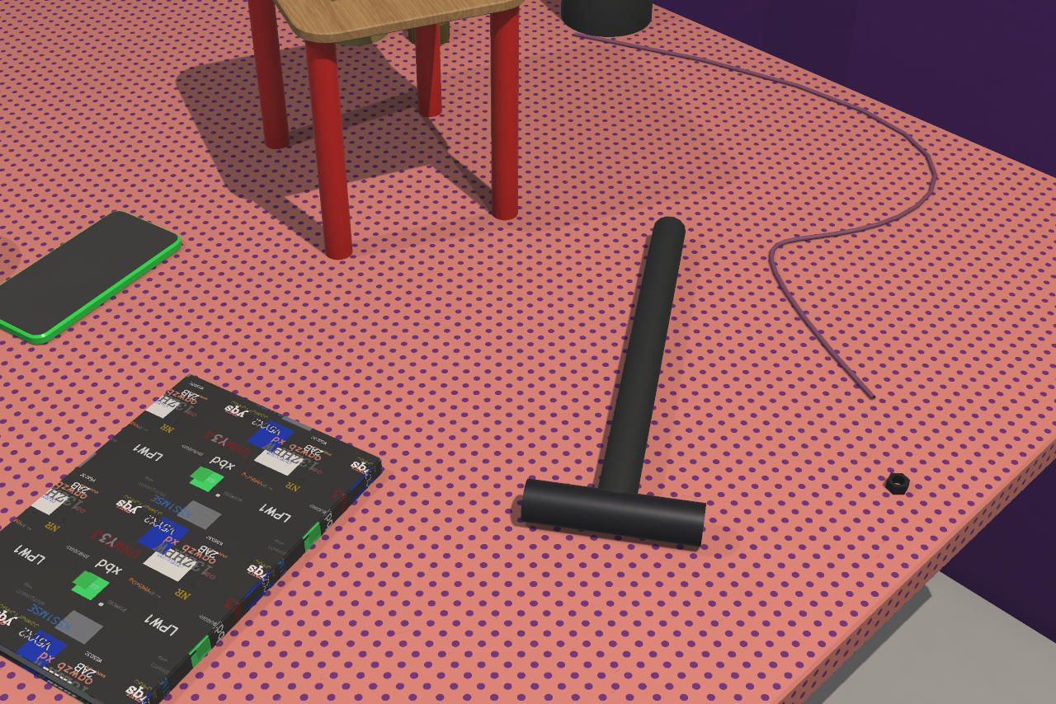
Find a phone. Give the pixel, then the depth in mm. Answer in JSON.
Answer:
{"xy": [82, 275], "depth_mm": 1091}

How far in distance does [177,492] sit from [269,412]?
0.087m

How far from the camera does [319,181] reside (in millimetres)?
1084

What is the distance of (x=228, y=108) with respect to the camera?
1.294 meters

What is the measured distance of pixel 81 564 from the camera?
0.868 metres

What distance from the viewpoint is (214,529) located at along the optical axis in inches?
35.05

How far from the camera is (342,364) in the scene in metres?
1.029

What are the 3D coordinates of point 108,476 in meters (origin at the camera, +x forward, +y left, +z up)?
(0.924, 0.262, -0.078)

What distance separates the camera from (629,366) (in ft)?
3.262

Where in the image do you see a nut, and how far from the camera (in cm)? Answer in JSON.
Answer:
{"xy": [898, 480], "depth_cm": 94.2}

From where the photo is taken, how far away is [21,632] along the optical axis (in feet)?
2.718

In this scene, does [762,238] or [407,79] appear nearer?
[762,238]

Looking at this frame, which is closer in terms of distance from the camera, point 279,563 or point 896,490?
point 279,563

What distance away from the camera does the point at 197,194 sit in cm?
118.9

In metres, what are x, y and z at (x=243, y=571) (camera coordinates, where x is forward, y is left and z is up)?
(0.865, 0.166, -0.128)

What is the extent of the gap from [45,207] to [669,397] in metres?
0.528

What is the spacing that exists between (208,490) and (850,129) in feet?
2.159

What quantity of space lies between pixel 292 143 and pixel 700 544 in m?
0.555

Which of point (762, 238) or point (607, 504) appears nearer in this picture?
point (607, 504)
